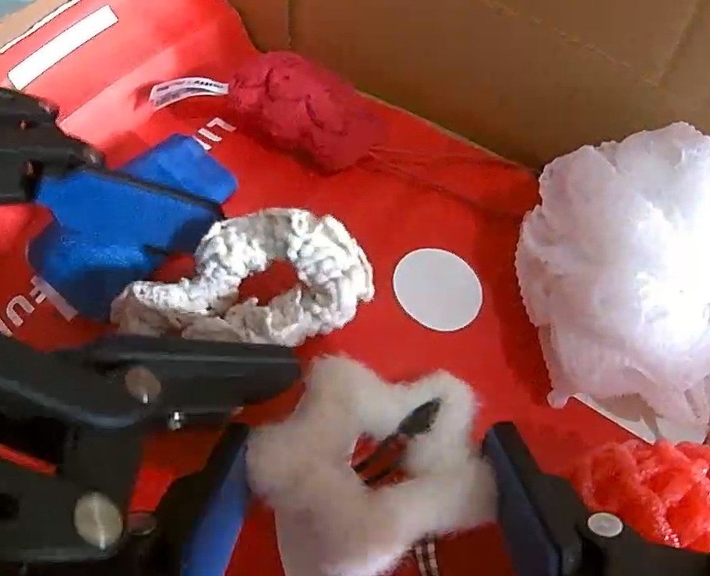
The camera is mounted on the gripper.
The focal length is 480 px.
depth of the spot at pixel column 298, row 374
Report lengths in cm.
About 11.3 cm.
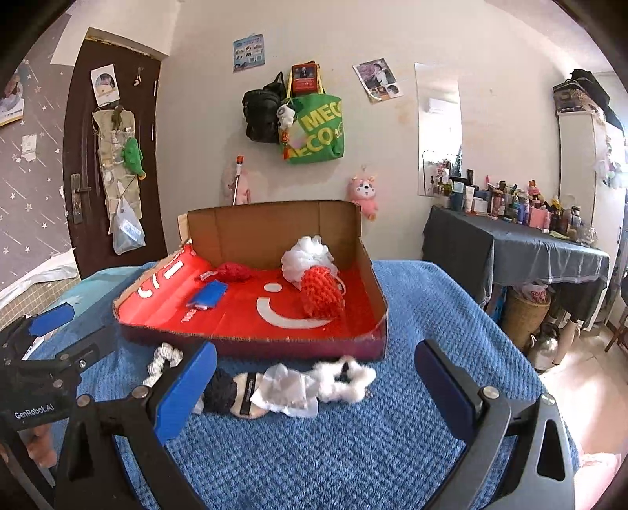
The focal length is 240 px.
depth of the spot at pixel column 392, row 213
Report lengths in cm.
About 133.5 cm.
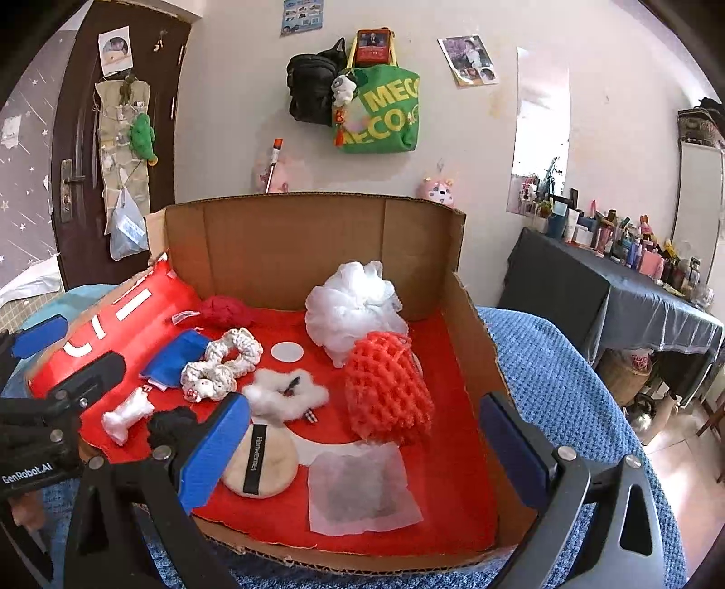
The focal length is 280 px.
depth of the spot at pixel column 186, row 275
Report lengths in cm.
About 31.0 cm.
